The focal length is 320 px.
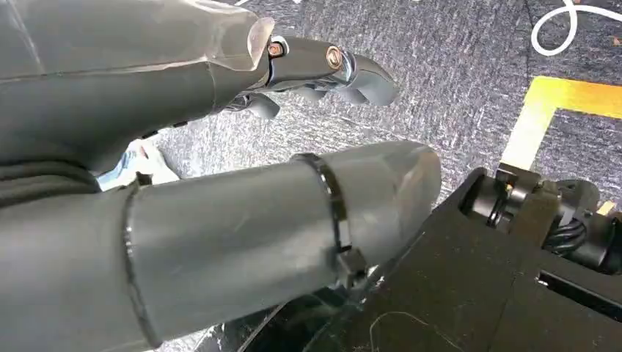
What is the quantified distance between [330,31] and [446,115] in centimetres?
32.5

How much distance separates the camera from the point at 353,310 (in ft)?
0.377

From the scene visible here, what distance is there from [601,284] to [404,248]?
7.7 cm

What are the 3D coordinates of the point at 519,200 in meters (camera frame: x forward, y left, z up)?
(0.178, -0.117, -0.013)

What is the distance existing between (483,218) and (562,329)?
9.4cm

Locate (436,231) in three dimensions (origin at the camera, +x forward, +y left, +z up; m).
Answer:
(0.148, -0.057, -0.025)

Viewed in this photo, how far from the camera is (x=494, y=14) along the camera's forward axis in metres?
0.516

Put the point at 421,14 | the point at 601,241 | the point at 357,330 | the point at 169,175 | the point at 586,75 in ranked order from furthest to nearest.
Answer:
the point at 169,175, the point at 421,14, the point at 586,75, the point at 601,241, the point at 357,330

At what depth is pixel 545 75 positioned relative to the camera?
48.0 centimetres

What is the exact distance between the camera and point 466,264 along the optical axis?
0.432 feet

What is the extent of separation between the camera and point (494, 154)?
1.715ft

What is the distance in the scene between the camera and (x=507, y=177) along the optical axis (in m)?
0.191

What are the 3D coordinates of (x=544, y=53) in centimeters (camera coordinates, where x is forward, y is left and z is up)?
(47.9, -35.3, 19.1)

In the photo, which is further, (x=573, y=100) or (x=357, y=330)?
(x=573, y=100)

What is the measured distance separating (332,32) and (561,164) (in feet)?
1.658

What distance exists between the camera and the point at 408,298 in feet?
0.388

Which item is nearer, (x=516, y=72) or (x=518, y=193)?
(x=518, y=193)

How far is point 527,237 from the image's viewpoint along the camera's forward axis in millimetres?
148

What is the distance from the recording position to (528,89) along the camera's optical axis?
493mm

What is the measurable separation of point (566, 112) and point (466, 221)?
0.451m

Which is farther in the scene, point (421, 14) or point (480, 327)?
point (421, 14)

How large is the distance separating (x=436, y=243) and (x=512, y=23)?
20.72 inches

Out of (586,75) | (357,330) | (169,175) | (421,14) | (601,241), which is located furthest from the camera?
(169,175)
